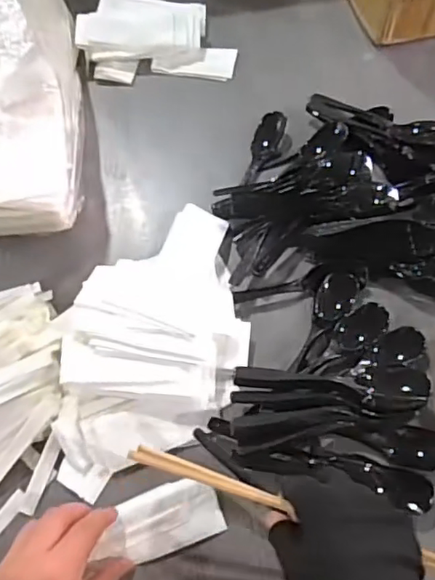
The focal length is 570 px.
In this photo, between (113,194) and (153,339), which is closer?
(153,339)

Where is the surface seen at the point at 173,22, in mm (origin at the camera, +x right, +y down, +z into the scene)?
(-49, -300, 647)

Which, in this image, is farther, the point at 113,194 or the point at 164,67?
the point at 164,67

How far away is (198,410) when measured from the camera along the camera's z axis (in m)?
0.483

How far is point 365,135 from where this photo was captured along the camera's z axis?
1.943 ft

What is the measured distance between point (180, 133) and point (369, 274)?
258 mm

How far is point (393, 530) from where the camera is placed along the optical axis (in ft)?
1.199

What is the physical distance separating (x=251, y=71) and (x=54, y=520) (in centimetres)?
50.7

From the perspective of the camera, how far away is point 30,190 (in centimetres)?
51.1

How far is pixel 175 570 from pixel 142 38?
542 millimetres

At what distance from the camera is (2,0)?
1.455 ft

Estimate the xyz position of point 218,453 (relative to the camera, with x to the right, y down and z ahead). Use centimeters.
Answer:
(0.1, 12.5, 43.3)

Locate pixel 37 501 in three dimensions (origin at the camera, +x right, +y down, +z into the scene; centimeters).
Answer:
(-14.4, 17.0, 46.0)

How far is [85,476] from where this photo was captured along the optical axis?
46.3cm

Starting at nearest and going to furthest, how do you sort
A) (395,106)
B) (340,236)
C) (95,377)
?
(95,377) → (340,236) → (395,106)

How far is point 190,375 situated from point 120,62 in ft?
1.289

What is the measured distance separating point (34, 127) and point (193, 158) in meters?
0.176

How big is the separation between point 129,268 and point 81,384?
10.8 cm

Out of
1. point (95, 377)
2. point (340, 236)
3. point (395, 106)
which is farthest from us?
point (395, 106)

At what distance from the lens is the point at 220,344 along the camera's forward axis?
491mm

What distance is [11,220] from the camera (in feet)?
1.700

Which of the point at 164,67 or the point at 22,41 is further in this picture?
the point at 164,67

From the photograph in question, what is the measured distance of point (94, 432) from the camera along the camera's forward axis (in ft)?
1.506
